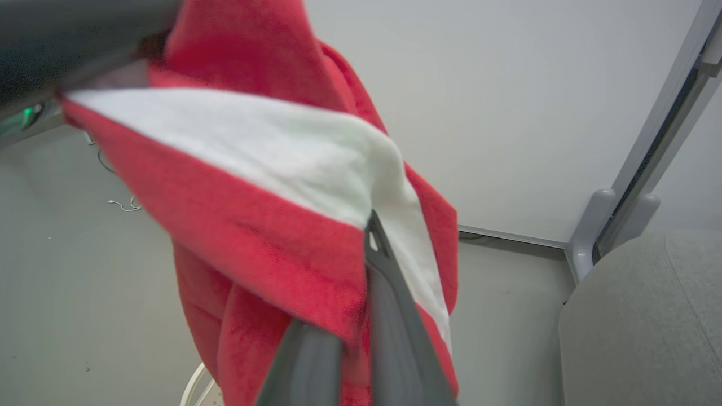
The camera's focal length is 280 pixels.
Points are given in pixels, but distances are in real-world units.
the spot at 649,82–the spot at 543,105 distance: 6.2 inches
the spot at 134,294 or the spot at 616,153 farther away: the spot at 134,294
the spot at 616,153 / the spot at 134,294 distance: 45.2 inches
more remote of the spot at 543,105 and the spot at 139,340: the spot at 139,340
